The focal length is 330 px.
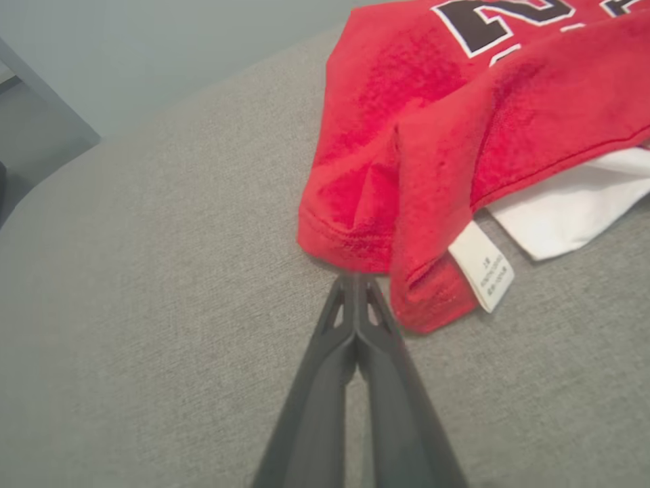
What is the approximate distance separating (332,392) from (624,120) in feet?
0.54

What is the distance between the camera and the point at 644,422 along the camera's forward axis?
104 millimetres

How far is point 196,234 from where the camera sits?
0.708 ft

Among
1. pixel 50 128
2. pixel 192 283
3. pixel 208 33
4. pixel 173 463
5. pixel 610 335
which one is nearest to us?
pixel 610 335

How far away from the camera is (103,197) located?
28.3 centimetres

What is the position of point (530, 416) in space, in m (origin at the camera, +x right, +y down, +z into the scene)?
(0.075, 0.064, 0.115)

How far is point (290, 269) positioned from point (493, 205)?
10.5 cm

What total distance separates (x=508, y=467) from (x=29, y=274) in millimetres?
327

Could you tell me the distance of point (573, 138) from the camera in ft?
0.43

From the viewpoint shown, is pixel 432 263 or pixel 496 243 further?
pixel 496 243

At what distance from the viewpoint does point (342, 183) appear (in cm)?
16.7

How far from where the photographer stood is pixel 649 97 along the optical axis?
129 mm

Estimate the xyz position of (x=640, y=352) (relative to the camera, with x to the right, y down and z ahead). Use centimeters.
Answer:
(11.8, 4.1, 11.2)

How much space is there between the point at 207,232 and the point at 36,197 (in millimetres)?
232

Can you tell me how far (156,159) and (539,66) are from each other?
0.913 ft

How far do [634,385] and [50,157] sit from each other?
1.77 m

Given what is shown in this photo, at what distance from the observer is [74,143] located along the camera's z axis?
4.452ft

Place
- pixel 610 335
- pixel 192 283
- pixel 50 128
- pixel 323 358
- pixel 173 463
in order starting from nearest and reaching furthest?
pixel 323 358 < pixel 610 335 < pixel 173 463 < pixel 192 283 < pixel 50 128

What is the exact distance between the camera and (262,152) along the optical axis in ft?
0.77

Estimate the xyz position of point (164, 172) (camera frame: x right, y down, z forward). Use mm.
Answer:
(-124, -55, 270)

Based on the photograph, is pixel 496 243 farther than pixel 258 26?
No

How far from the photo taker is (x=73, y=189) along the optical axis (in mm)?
310

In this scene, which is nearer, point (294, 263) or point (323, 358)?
point (323, 358)
